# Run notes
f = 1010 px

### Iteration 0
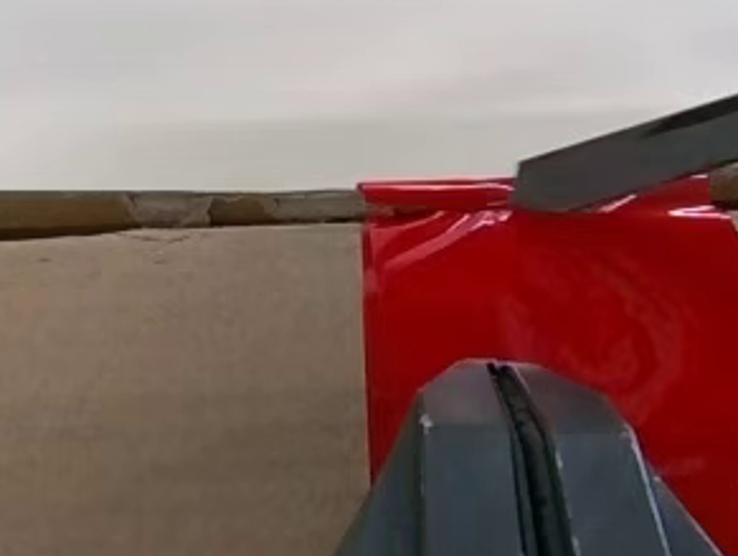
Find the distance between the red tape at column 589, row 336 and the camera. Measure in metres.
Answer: 0.113 m
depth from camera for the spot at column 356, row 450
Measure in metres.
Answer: 0.102 m
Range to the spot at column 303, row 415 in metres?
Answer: 0.105 m
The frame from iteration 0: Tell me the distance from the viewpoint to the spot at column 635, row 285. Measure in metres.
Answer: 0.118 m

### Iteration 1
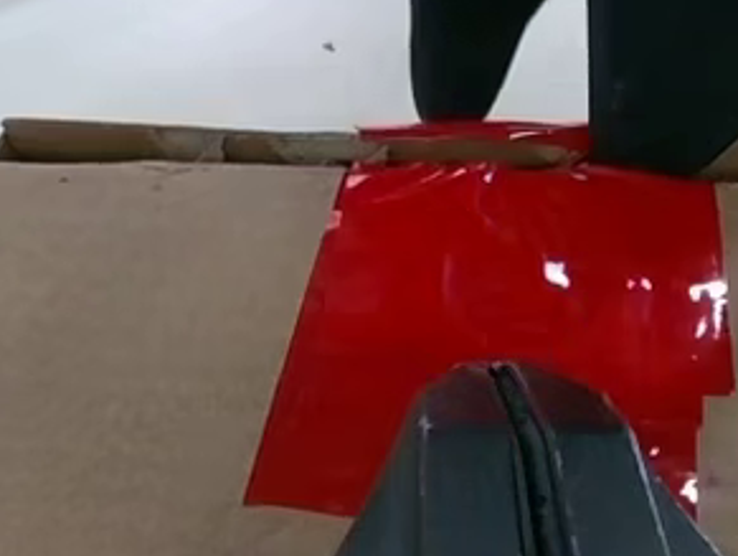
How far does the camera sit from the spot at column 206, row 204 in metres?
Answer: 0.131 m
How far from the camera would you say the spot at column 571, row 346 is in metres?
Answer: 0.109 m

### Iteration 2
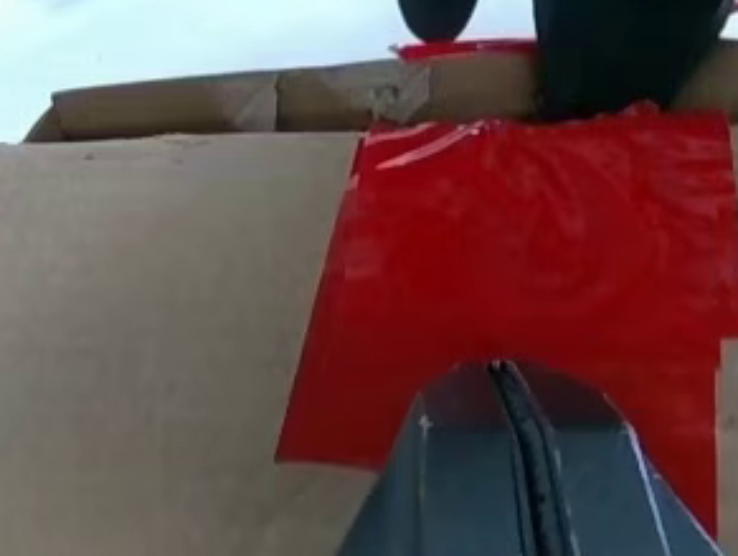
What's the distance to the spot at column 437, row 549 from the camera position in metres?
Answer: 0.063 m
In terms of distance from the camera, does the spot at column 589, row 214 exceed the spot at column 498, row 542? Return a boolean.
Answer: true
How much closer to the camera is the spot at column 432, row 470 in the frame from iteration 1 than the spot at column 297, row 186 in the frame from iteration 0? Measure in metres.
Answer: 0.125 m
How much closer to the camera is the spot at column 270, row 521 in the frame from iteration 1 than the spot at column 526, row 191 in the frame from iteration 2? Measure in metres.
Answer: 0.024 m
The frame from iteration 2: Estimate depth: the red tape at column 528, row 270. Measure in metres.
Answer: 0.116 m
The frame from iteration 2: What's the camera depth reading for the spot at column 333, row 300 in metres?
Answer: 0.120 m
